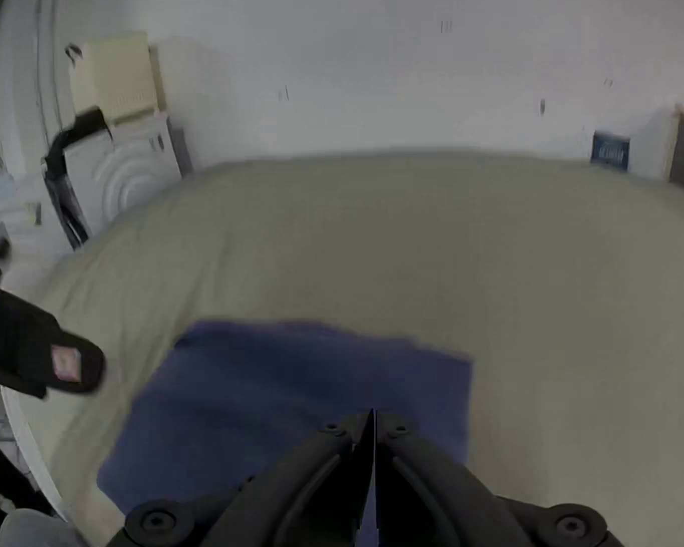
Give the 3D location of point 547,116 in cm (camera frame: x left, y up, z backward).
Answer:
(-70.1, 56.9, -72.2)

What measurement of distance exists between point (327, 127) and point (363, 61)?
33.1 centimetres

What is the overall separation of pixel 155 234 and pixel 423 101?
91.2 cm

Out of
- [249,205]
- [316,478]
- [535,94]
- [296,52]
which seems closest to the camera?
[316,478]

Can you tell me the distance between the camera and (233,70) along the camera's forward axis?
3.125 feet

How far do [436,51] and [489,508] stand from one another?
42.65 inches

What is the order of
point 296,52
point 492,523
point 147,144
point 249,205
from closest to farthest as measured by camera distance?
1. point 492,523
2. point 249,205
3. point 296,52
4. point 147,144

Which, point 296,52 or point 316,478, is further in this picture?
point 296,52

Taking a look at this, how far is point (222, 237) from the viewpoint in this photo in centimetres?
34.3

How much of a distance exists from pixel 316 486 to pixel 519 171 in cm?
51.0

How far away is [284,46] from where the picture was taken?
848 millimetres

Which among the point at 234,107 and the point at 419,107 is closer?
the point at 419,107

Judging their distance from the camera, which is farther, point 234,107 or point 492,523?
point 234,107

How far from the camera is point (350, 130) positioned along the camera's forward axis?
740mm

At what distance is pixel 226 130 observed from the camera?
1.16m

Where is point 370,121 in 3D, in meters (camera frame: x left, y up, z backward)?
(-0.073, 0.436, -0.744)

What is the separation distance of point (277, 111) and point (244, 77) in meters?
0.22

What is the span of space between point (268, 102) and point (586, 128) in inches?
48.51

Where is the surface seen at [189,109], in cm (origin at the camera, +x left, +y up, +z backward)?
(75.6, 78.8, -111.9)

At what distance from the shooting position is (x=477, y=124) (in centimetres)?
61.8

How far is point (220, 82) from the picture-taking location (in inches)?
39.41

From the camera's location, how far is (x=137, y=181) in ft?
3.19

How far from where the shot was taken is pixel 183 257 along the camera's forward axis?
1.084ft
